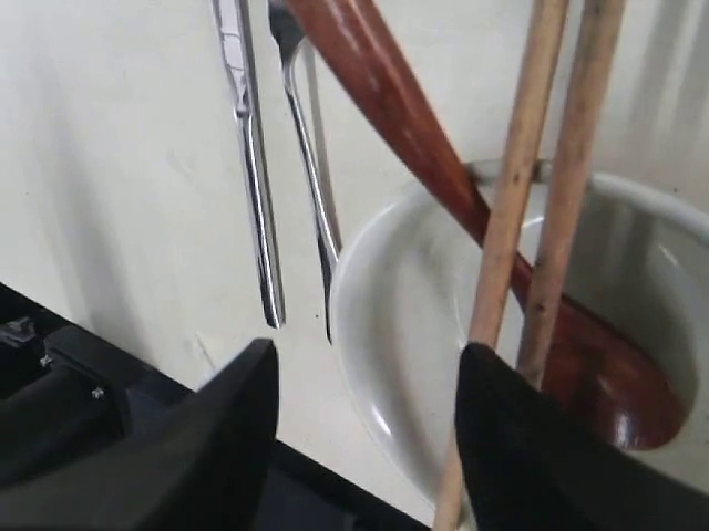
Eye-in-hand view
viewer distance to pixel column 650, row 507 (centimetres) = 6
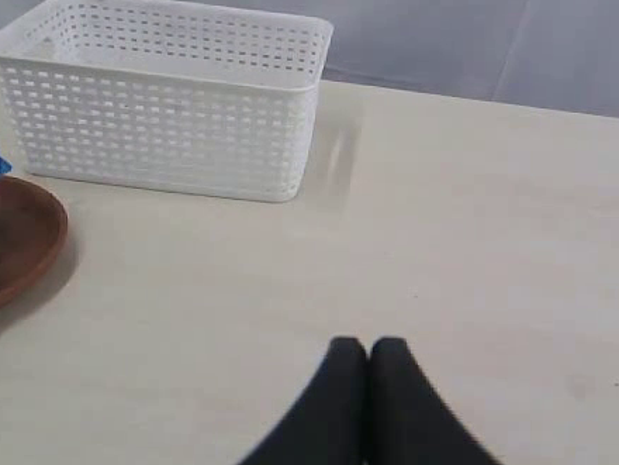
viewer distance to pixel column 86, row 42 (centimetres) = 59
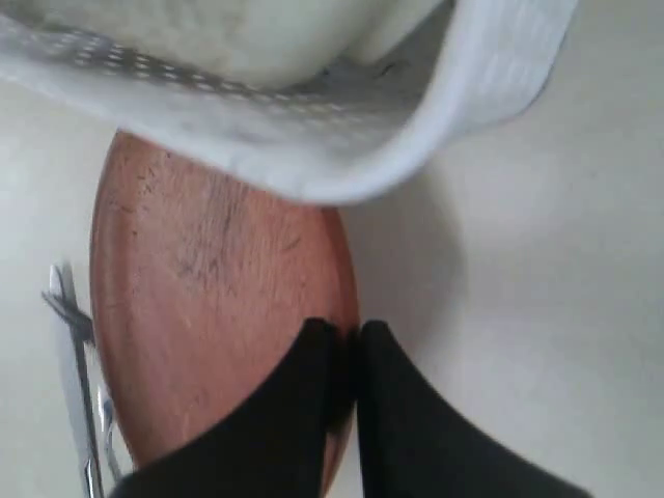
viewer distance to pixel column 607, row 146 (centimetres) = 13
